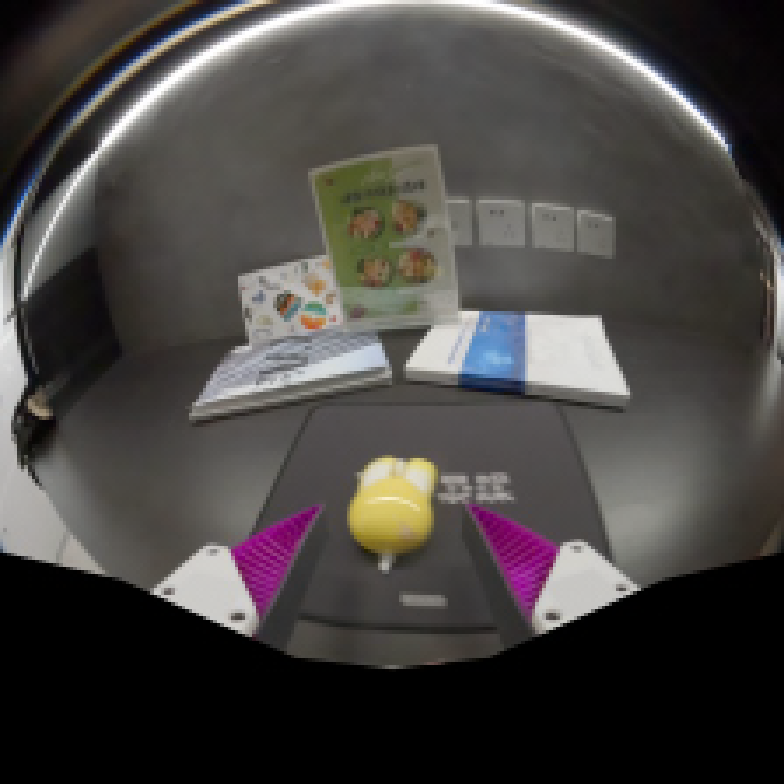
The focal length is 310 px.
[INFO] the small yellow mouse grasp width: 2 inches
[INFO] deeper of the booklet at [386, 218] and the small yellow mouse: the booklet
